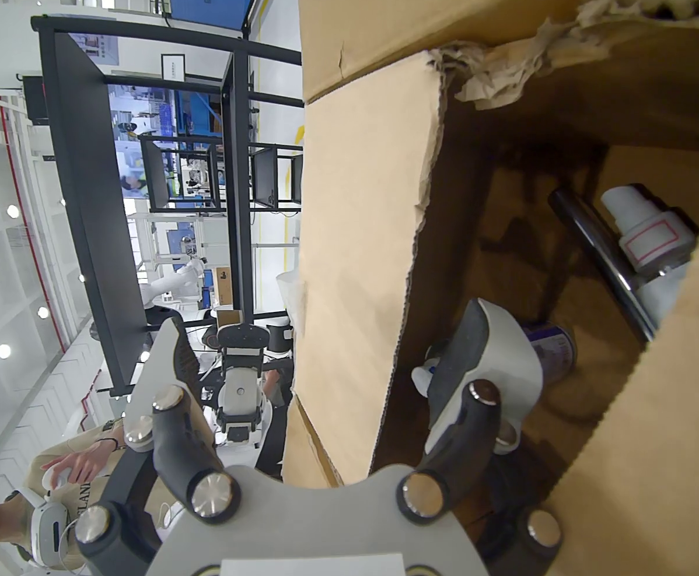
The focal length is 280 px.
Along the viewing direction, how far away is pixel <167, 474>?
Answer: around 5.9 cm
Along the viewing direction, how far away is pixel <112, 58>?
Answer: around 221.9 cm
Along the viewing direction, how far away is pixel <325, 292>?
Answer: around 17.6 cm
